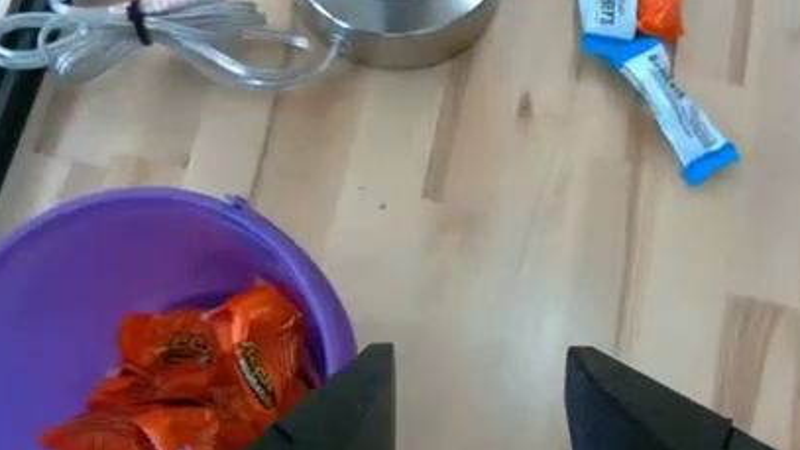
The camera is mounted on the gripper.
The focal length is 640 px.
Query: Which has less clearance from the photo's top edge, the purple cup or the orange-wrapped candy at pixel (213, 376)?
Result: the purple cup
Query: If the gripper closed right now aiming at the purple cup, on which side of the gripper, from the camera's view, would the purple cup be left behind, left or right?
Result: left
Query: If the purple cup were shoved to the right across the picture, would it head toward the middle or the edge?
Result: the middle
